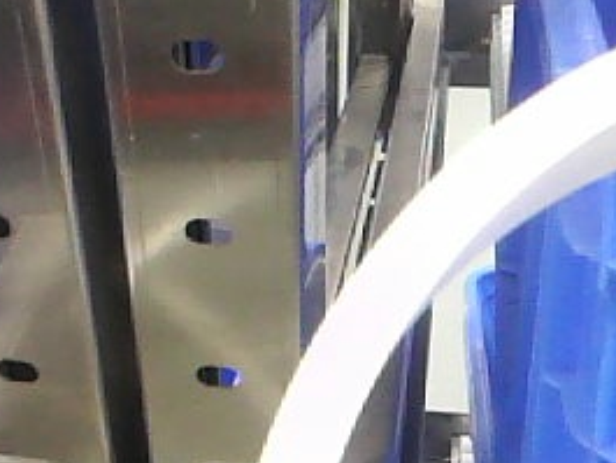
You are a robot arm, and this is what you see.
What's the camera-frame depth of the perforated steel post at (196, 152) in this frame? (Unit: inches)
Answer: About 11.6 in.
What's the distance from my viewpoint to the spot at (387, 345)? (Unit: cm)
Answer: About 11.3 cm.
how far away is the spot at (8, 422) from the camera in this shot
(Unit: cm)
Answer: About 34.9 cm.
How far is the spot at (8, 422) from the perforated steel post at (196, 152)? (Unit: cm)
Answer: About 11.6 cm.
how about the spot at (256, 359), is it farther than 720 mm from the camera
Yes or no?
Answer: No.
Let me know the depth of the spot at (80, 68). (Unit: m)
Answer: About 0.292 m.
